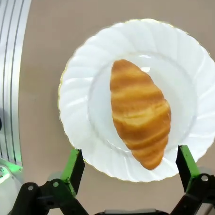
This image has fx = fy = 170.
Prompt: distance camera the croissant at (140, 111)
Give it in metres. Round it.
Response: 0.18 metres.

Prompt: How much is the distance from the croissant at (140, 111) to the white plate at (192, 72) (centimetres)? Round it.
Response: 9 centimetres.

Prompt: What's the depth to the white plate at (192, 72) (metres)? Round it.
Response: 0.20 metres.

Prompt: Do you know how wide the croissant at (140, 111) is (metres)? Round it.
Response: 0.07 metres.

